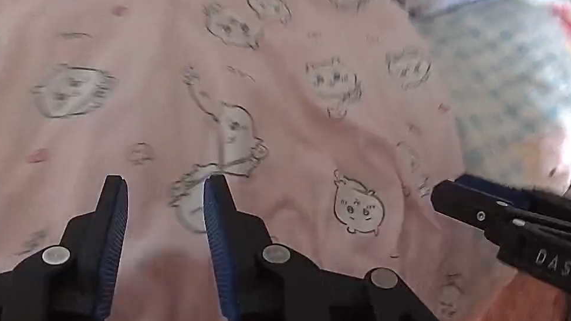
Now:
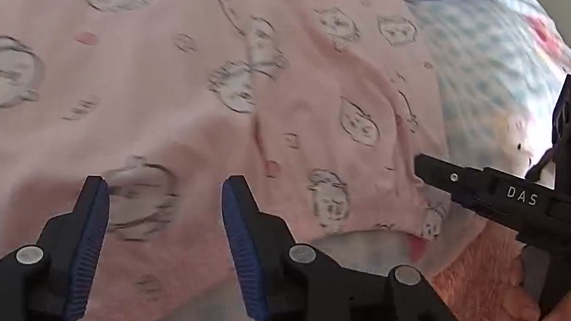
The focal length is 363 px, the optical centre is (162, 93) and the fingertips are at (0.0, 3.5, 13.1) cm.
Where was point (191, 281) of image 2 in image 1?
out of view
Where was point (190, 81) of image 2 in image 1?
[145, 200]
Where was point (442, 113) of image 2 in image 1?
[463, 164]
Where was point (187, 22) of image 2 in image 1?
[146, 122]
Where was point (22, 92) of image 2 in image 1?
out of view
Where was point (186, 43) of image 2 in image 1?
[142, 153]
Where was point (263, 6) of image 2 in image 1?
[239, 84]
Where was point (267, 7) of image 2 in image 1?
[244, 85]
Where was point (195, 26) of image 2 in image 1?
[155, 127]
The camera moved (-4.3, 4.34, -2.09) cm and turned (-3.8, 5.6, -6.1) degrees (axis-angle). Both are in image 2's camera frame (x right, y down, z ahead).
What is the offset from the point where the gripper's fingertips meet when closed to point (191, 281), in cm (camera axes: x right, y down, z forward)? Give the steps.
In image 1: out of view, so can't triangulate
Estimated depth ≈ 14.6 cm
Right of the camera ≈ 1.3 cm
Down from the camera ≈ 8.4 cm
From the fingertips = (right, down, depth) - fingertips = (1.3, 8.4, 14.6) - (0.0, 3.5, 13.1) = (1.3, 4.9, 1.5) cm
Would the fingertips close on that exact spot? no
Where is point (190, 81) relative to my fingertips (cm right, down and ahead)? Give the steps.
In image 1: (145, 200)
Lens distortion: small
Corrected for the turn = (145, 200) rotated by (3.8, -5.6, 6.1) degrees = (100, 171)
Disparity in x = 100 - 190 = -90 px
Pixels from centre = 100 - 162 = -62 px
Depth = (focal length · move right - pixels from centre · move ahead) / disparity = (363 · (-4.3) - (-62) · (-2.09)) / (-90) = (-1560.9 - 129.58) / (-90) = -1690.48 / (-90) = 18.8 cm
Right of the camera = (x - centre x) · depth / focal length = (190 - 162) · 18.8 / 363 = 1.5 cm
Down from the camera = (y - centre y) · depth / focal length = (81 - 93) · 18.8 / 363 = -0.6 cm
From the fingertips = (right, down, depth) - fingertips = (1.5, -0.6, 18.8) - (0.0, 3.5, 13.1) = (1.5, -4.1, 5.7) cm
Would the fingertips close on that exact spot? no
